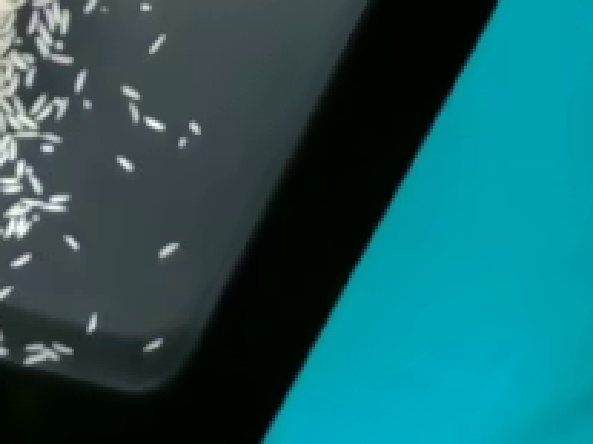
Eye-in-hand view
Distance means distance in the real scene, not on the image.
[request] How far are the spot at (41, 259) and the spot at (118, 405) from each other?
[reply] around 5.6 cm
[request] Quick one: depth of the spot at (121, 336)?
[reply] around 28.8 cm
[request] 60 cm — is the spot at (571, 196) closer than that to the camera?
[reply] yes
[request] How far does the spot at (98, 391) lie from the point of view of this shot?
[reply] around 29.1 cm
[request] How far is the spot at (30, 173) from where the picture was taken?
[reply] around 25.2 cm
